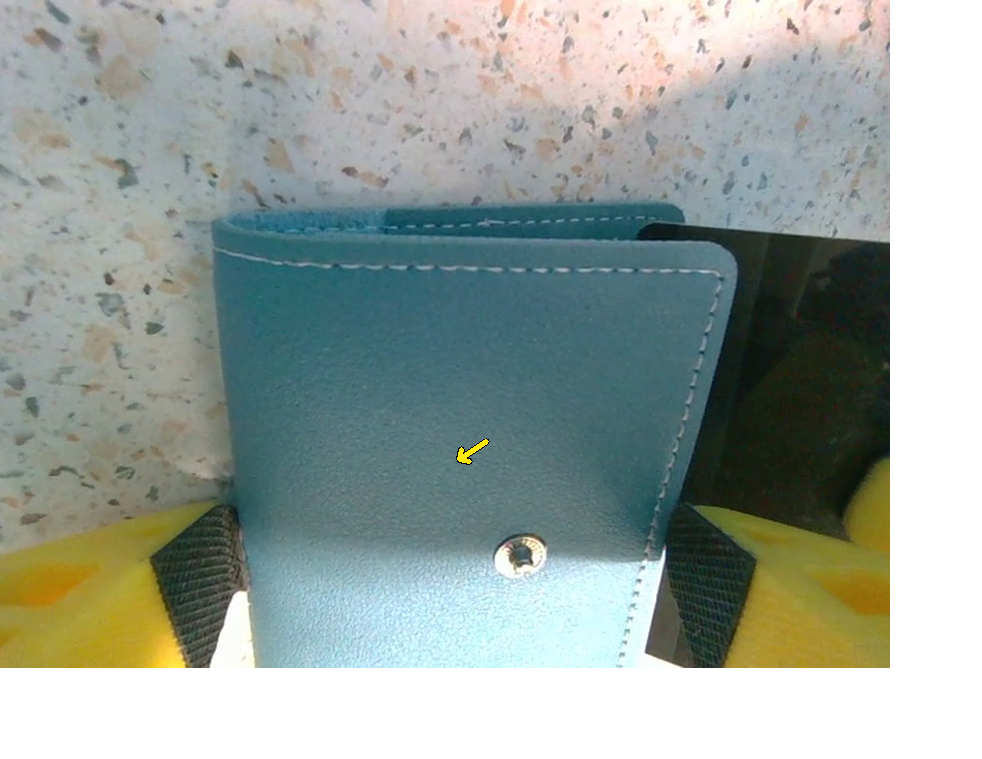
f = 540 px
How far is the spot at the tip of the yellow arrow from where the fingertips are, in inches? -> 0.8 inches
